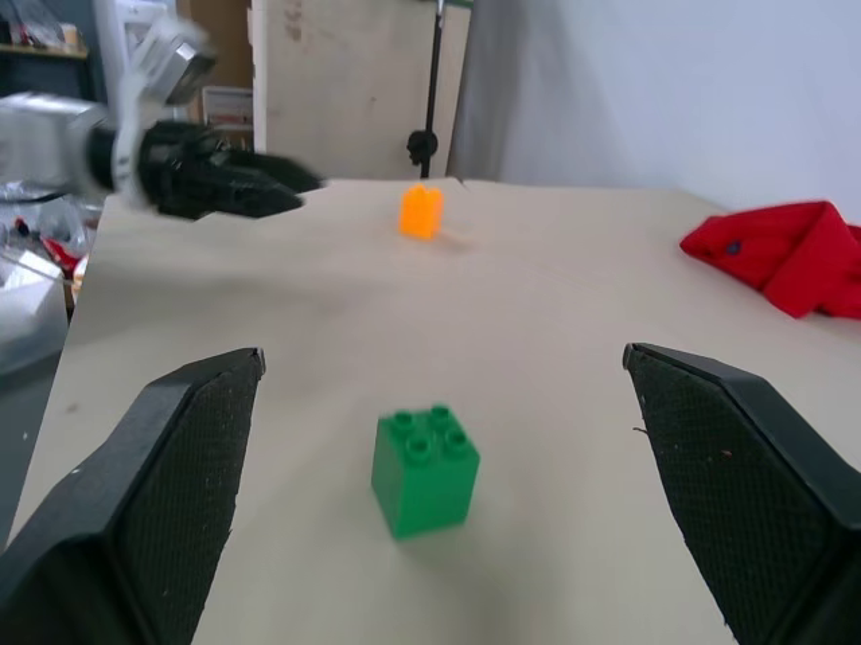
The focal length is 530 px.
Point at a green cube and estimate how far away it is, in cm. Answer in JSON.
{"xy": [424, 470], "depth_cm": 19.3}
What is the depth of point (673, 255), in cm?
56.9
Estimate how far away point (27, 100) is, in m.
0.32
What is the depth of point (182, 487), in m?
0.07
